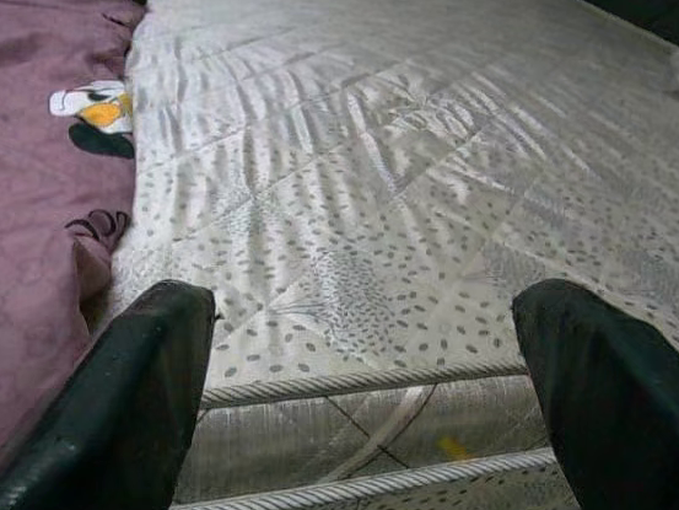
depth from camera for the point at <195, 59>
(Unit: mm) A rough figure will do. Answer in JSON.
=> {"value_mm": 675}
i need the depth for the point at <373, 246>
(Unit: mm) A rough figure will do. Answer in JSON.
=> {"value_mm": 421}
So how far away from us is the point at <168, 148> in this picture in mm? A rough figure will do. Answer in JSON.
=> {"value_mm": 491}
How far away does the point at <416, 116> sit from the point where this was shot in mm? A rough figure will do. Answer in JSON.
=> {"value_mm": 648}
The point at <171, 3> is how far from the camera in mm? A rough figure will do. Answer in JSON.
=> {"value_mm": 852}
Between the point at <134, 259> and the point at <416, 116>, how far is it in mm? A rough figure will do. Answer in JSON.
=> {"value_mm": 420}
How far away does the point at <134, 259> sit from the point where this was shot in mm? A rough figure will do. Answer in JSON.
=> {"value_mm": 362}
